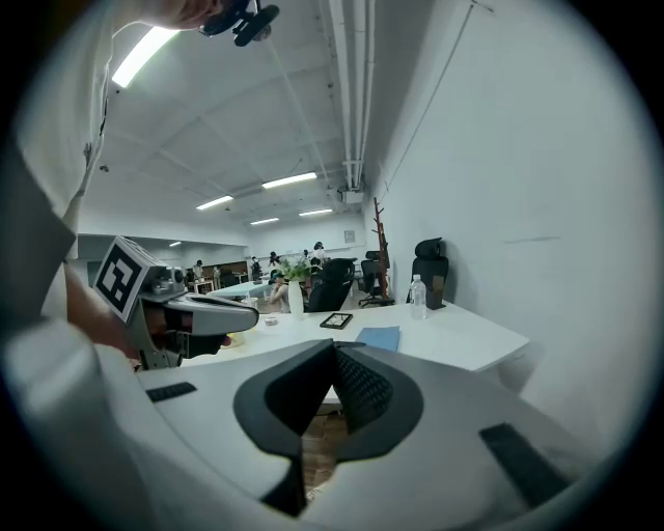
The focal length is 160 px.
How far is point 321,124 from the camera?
2.30 metres

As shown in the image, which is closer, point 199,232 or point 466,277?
point 466,277

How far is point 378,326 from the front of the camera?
0.61 metres

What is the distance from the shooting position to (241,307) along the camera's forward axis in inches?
6.74

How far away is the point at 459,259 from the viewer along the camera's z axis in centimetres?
88.4

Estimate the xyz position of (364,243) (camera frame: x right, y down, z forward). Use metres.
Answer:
(0.944, -0.603, 4.976)

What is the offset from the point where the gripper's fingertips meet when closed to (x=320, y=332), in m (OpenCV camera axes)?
(-0.057, 0.241, 0.507)

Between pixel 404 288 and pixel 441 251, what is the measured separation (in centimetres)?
115.9

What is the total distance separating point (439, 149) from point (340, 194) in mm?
3837

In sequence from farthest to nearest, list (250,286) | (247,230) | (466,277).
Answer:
(247,230)
(250,286)
(466,277)

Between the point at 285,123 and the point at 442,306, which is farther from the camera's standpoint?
the point at 285,123

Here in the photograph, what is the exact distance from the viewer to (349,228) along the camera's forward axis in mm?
5005

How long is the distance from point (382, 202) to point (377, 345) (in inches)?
115.30

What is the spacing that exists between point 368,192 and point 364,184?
1.582 feet

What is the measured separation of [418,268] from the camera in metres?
1.29

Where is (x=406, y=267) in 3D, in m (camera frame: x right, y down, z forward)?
(0.954, 0.071, 2.000)

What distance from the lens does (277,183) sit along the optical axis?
118.01 inches

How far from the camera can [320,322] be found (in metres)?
0.73

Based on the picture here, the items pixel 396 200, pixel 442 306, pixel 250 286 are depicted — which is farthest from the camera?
pixel 250 286

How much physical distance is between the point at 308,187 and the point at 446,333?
4.80 metres

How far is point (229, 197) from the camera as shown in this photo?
321.2cm

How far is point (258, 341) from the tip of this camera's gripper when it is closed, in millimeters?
595

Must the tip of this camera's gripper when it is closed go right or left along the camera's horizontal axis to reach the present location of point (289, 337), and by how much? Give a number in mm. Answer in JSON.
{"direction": "left", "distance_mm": 176}

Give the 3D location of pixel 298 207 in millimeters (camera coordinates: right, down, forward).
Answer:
(-1230, -1782, 4924)

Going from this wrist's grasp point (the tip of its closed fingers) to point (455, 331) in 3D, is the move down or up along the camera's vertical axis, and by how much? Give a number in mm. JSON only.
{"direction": "down", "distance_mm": 195}

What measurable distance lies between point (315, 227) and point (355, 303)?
281.8 centimetres
